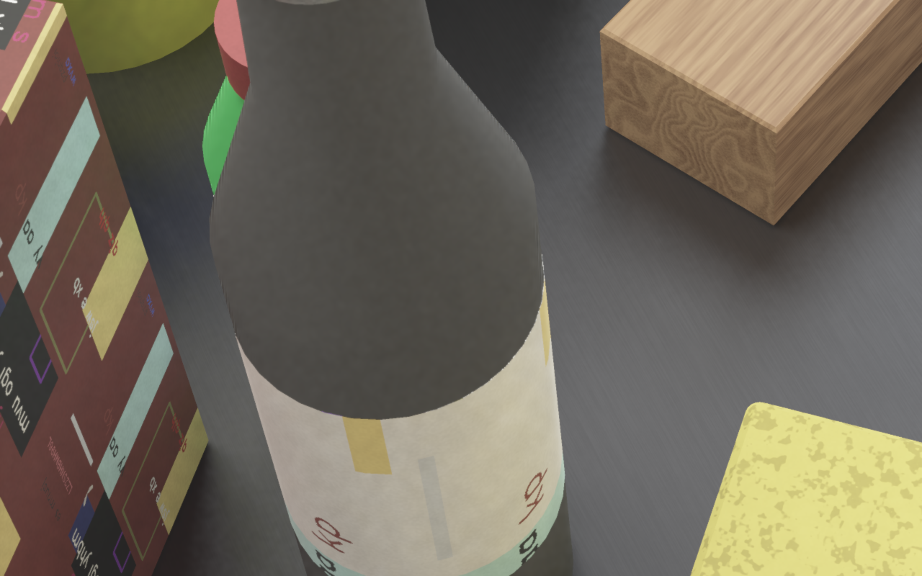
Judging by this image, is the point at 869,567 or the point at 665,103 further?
the point at 665,103

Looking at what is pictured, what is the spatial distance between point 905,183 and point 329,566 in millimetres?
188

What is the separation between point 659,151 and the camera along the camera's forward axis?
2.049ft

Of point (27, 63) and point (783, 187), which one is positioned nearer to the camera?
point (27, 63)

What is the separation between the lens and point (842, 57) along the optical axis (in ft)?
1.941

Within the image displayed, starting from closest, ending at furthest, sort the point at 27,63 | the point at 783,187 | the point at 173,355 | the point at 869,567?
1. the point at 27,63
2. the point at 869,567
3. the point at 173,355
4. the point at 783,187

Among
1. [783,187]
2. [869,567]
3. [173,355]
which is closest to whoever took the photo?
[869,567]

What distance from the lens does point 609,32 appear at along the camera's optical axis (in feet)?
1.974

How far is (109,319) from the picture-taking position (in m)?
0.515

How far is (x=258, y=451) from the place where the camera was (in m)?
0.590

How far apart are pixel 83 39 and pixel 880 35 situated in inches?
8.04

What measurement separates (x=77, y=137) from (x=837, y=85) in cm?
20.2

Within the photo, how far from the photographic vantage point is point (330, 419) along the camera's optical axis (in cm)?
46.0

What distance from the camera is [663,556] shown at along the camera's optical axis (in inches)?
22.25

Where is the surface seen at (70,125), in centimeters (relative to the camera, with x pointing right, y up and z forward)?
(-7.4, 3.1, 47.5)

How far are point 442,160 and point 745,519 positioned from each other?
13.8 centimetres

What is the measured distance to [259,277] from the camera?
17.23 inches

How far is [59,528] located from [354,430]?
0.084 metres

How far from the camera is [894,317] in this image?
595mm

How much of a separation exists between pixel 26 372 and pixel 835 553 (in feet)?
0.558

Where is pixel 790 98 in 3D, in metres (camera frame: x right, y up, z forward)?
(0.077, 0.045, 0.586)

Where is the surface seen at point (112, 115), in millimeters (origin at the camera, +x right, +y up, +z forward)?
(-91, 45, 650)
